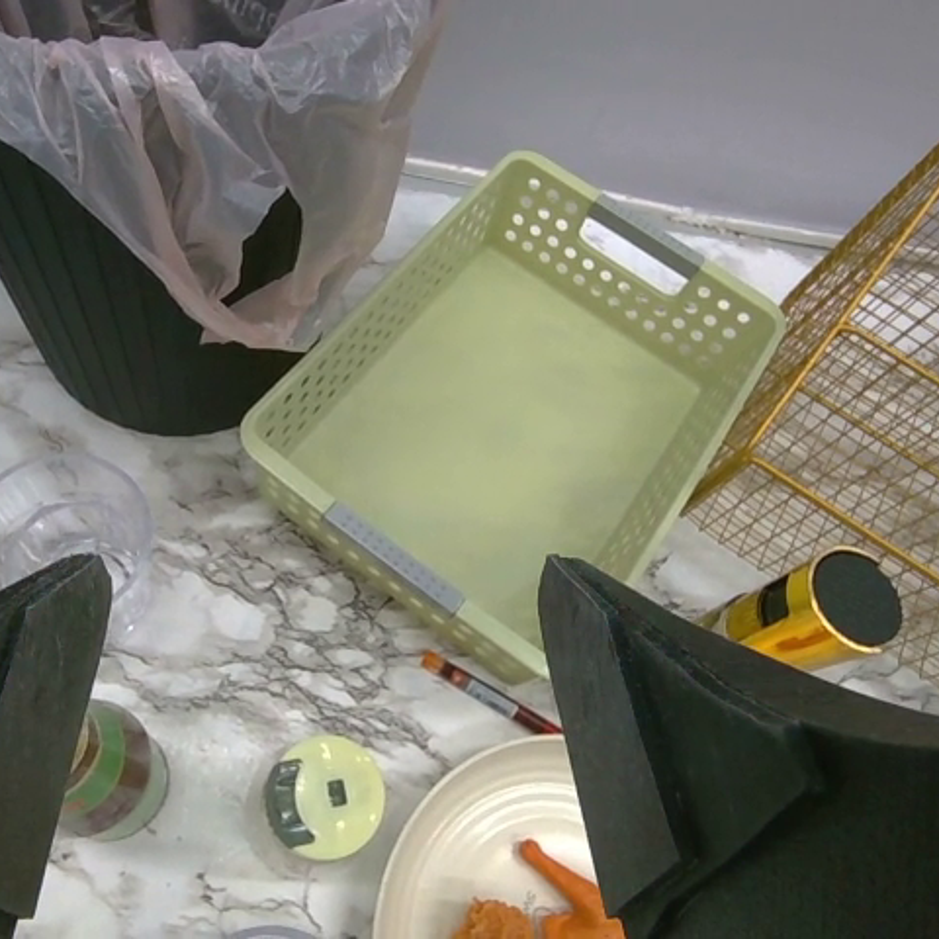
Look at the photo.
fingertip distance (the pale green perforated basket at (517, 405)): 39.3 cm
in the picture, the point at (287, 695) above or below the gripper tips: below
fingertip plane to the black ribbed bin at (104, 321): 20.9 cm
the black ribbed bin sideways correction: 11.3 cm left
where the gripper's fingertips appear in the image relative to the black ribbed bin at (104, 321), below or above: below
